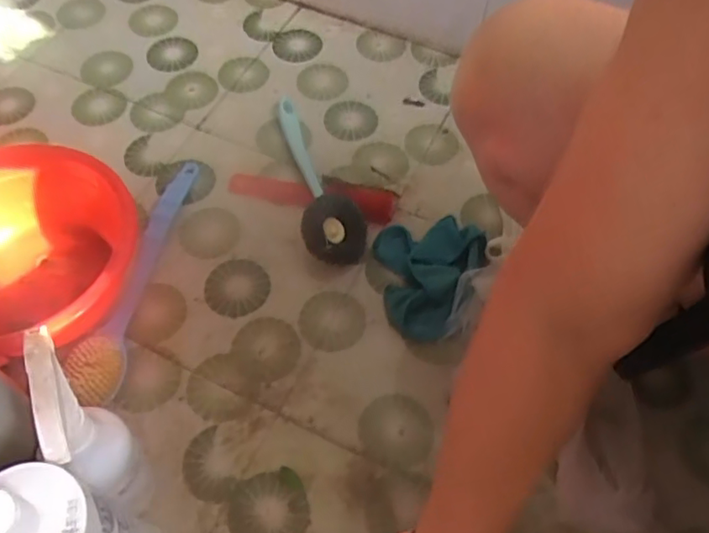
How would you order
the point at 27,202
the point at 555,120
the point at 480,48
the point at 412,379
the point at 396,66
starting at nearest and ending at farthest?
the point at 480,48
the point at 555,120
the point at 412,379
the point at 27,202
the point at 396,66

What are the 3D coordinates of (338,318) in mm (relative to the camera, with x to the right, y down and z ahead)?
(-18, 58, 670)

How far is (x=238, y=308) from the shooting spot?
2.221ft

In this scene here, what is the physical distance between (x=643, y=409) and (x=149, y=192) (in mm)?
628

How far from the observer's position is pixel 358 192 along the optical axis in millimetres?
738

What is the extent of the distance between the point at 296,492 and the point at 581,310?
0.363 m

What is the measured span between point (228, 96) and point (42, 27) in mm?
341

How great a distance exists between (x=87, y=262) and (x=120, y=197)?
123 mm

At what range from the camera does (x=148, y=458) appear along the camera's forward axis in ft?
1.898

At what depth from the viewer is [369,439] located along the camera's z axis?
596 millimetres

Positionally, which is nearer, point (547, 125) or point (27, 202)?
point (547, 125)

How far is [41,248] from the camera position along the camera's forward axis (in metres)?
0.706

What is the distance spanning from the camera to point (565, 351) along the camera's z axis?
1.143 ft

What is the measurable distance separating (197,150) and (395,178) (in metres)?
0.265

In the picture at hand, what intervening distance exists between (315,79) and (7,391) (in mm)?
591

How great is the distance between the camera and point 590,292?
310mm

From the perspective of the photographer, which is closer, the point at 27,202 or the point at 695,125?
the point at 695,125

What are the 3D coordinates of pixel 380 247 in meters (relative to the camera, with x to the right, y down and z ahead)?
(0.031, -0.023, 0.714)

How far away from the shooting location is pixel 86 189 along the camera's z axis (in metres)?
0.668

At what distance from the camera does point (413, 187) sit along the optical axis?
768 millimetres

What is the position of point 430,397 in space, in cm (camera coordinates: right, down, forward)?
(7.9, 13.5, 61.7)

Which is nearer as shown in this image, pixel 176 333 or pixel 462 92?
pixel 462 92

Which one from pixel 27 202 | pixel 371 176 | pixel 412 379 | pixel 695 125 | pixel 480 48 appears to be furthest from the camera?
pixel 371 176
